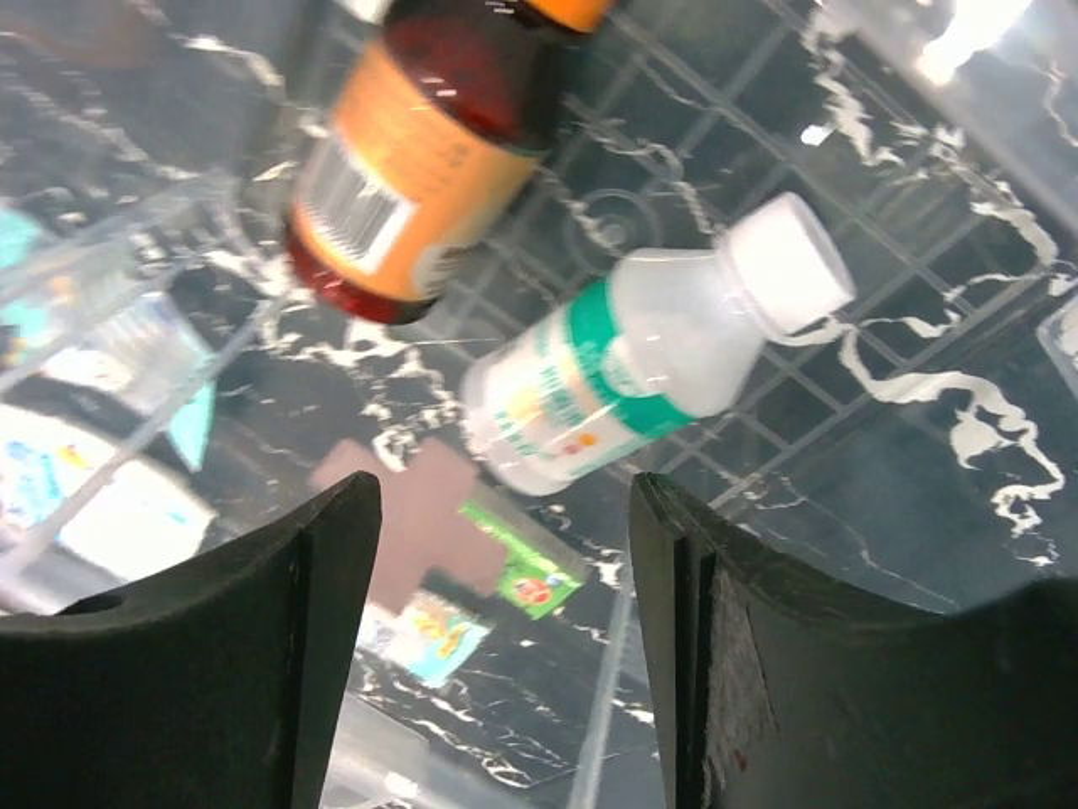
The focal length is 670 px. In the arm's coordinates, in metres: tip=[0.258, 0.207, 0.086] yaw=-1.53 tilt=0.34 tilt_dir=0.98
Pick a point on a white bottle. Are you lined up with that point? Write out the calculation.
White bottle: pixel (652, 349)
Spot straight below the gripper: (533, 416)
Offset right in the image ≈ 0.027 m
Offset up in the image ≈ 0.024 m
Image right, in the arm's axes = (cos(yaw), sin(yaw)) = (cos(-1.53), sin(-1.53)) = (0.041, -0.999)
Image up, in the arm's axes = (-sin(yaw), cos(yaw)) = (0.999, 0.041)
Move = offset right × image right + offset up × image up = 0.027 × (0.041, -0.999) + 0.024 × (0.999, 0.041) = (0.025, -0.026) m
New position = tip + move = (0.258, 0.207) + (0.025, -0.026) = (0.283, 0.181) m
Distance to move = √(0.025² + (-0.026)²) = 0.036 m
Lined up (within 0.02 m)? 0.036 ≥ 0.02, so no
